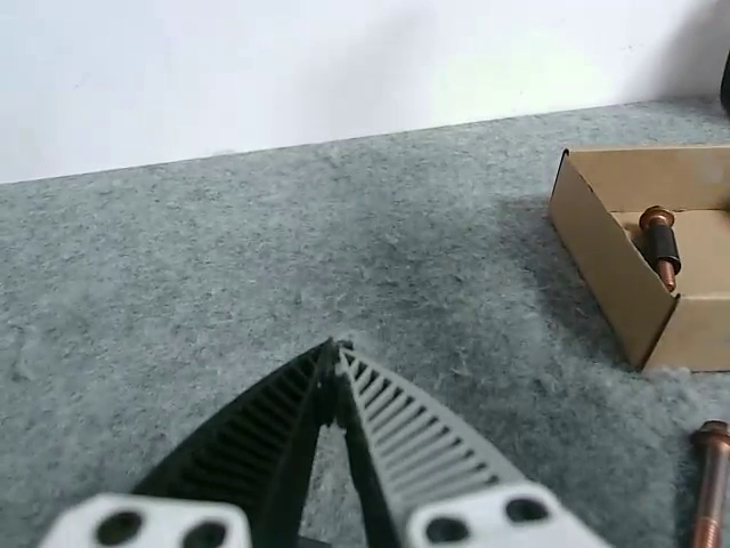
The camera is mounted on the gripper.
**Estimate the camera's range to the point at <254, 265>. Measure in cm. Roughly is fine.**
32 cm

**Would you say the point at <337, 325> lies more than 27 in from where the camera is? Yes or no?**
no

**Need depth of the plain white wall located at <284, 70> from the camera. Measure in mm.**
416 mm

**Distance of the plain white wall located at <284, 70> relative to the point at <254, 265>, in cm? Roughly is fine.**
18 cm

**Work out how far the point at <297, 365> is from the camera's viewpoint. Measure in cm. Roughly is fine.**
12 cm

